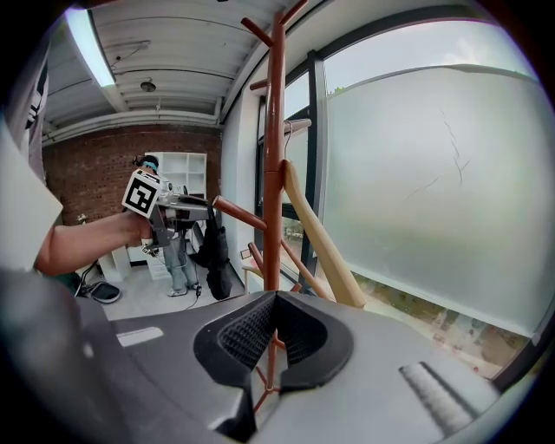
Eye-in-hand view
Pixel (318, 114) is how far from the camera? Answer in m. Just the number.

0.770

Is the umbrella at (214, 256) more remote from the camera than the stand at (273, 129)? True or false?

True.

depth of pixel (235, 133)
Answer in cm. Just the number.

150.0

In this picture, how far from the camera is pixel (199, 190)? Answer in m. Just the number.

2.000

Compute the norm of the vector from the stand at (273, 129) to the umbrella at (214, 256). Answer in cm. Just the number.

31.5

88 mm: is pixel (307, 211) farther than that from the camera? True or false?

True.

